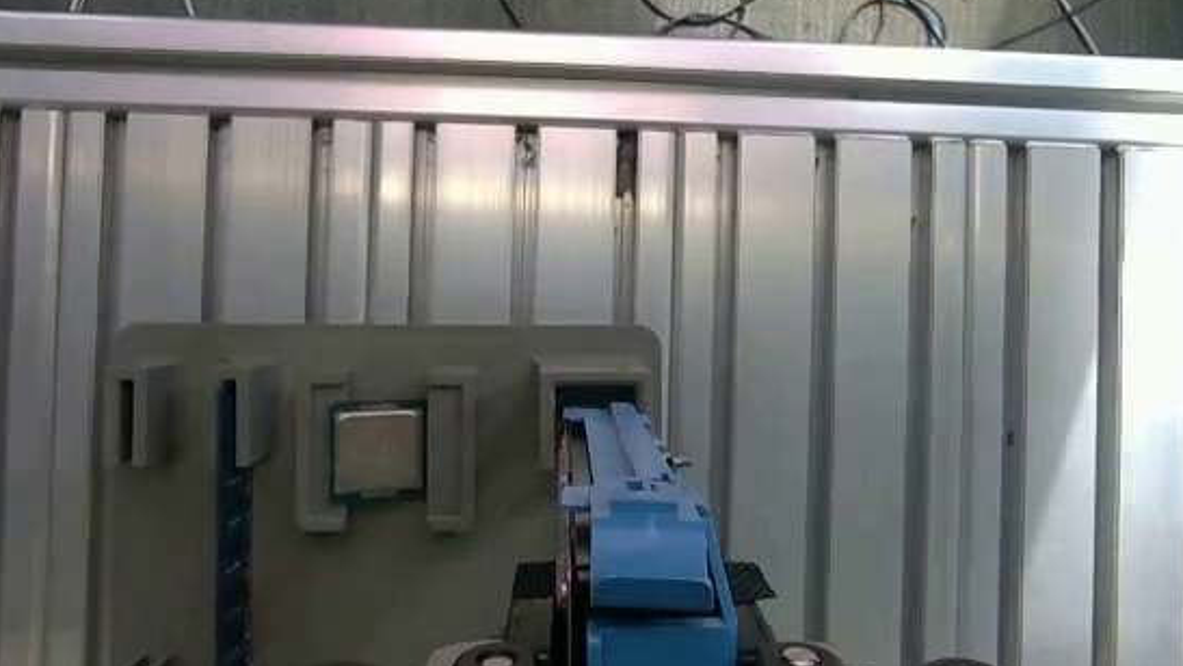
the small square chip vs the blue rail nearer = The blue rail
the small square chip real width = 0.03 metres
